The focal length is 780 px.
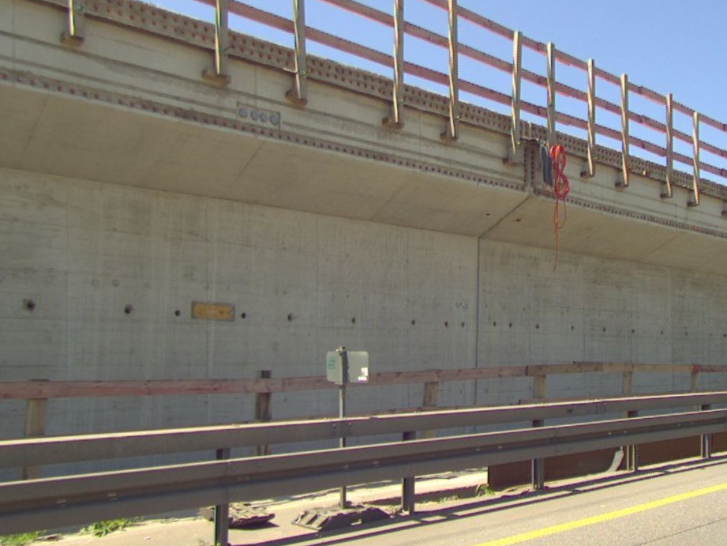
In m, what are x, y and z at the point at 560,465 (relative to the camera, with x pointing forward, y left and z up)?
(9.71, -2.48, -2.34)

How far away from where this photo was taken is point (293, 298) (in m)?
10.8

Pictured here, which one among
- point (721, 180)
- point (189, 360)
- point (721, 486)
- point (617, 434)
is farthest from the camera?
point (721, 180)

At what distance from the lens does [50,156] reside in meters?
8.53

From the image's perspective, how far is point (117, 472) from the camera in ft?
29.2

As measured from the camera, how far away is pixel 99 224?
9048 millimetres

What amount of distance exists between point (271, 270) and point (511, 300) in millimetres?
5040

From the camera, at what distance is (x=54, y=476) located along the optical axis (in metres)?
8.45

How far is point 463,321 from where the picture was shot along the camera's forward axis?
12933 millimetres

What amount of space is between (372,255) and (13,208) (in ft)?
16.7

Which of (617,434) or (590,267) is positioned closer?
(617,434)

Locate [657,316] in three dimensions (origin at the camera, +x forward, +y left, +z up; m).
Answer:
(16.98, -6.37, -0.92)

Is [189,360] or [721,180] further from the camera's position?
[721,180]

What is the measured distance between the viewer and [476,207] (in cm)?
1247

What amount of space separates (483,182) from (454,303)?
200 centimetres

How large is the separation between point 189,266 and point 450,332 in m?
4.71

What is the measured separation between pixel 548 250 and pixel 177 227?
24.7 ft

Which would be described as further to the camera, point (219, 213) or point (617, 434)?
point (219, 213)

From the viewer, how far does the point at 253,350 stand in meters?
10.3

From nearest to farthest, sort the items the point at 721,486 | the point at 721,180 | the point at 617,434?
the point at 721,486
the point at 617,434
the point at 721,180

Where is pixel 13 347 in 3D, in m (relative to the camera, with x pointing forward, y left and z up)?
(8.33, 3.74, -0.77)

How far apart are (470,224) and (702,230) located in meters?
6.28

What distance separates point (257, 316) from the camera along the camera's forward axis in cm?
1036
